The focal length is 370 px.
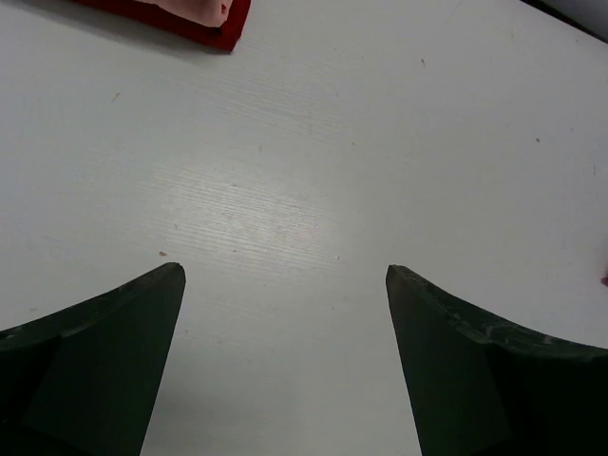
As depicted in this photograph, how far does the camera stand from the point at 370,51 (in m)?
0.472

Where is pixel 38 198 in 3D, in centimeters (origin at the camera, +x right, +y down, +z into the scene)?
(-24.1, -3.1, 34.4)

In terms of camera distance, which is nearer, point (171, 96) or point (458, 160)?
point (171, 96)

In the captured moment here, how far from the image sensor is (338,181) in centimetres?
43.4

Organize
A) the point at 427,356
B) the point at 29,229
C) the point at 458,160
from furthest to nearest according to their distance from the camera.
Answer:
the point at 458,160 → the point at 29,229 → the point at 427,356

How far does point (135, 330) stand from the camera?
0.108 meters

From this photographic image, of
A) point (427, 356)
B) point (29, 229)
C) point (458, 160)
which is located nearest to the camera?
point (427, 356)

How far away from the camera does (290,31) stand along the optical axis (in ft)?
1.457

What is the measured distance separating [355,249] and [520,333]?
0.350 metres

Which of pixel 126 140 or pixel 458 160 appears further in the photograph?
pixel 458 160

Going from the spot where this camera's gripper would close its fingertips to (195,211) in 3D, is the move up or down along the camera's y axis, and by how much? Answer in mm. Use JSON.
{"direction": "up", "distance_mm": 38}

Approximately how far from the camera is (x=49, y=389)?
72 millimetres

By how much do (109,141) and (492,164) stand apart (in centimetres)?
47.1

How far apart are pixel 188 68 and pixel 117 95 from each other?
80 millimetres

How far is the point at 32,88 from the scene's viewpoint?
0.356 m

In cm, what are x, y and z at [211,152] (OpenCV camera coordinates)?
(-9.1, -8.4, 39.6)

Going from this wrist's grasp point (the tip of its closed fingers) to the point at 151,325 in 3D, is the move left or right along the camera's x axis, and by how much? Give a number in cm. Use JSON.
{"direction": "left", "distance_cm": 4.1}

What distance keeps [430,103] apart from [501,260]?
0.226 metres

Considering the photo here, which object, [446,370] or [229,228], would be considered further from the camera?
[229,228]

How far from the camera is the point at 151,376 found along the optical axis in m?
0.120

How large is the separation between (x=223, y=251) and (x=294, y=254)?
7.7 cm

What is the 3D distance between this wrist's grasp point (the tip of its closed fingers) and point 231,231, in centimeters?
25.0

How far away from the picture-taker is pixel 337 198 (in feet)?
1.412

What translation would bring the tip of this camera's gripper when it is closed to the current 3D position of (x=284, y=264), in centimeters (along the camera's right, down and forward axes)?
(-0.8, 1.9, 25.3)

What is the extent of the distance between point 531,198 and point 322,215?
313 millimetres

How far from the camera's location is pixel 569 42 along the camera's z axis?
22.93 inches

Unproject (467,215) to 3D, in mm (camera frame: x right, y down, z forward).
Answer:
(221, -21, 479)
